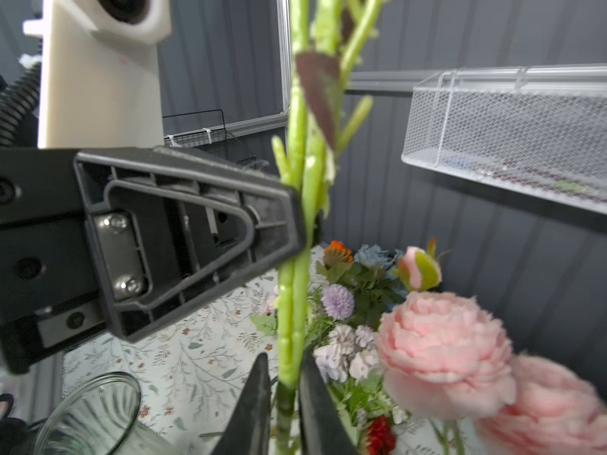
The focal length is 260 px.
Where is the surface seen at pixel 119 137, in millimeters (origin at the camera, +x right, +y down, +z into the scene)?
(-81, -37, 106)

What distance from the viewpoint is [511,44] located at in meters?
0.38

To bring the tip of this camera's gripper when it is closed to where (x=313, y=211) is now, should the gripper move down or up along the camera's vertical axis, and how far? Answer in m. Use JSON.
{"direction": "up", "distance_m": 0.052}

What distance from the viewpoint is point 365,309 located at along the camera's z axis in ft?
1.80

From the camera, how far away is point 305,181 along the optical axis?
0.212 ft

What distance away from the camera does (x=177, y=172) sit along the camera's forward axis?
70 mm

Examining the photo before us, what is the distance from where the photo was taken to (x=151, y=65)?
0.350ft

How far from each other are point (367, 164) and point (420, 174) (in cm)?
13.8

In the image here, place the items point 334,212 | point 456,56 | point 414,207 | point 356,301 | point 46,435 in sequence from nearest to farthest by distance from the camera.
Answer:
1. point 46,435
2. point 456,56
3. point 356,301
4. point 414,207
5. point 334,212

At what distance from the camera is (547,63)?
36.5 cm

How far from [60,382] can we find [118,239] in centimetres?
67.4

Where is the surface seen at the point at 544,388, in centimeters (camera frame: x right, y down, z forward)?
(13.9, 8.7, 16.0)

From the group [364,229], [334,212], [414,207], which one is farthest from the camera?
[334,212]

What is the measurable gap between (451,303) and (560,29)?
0.41 meters

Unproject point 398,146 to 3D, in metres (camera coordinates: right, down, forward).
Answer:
(0.207, -0.168, 0.578)

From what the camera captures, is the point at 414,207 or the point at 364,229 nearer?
the point at 414,207

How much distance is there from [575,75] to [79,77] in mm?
503

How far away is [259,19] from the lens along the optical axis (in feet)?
2.06

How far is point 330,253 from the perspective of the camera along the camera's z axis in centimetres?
72.3

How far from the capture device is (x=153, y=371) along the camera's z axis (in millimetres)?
516

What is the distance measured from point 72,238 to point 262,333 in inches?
21.64

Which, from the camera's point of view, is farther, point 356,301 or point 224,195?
point 356,301

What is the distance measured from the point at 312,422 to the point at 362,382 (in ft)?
1.26

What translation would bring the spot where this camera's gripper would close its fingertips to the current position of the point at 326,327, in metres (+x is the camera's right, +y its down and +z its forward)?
(0.051, 0.135, 0.417)

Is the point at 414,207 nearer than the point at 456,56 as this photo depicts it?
No

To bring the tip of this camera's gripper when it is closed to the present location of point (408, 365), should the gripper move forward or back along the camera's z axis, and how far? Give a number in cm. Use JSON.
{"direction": "forward", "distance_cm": 5.0}

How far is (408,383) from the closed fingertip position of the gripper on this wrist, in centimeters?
8.8
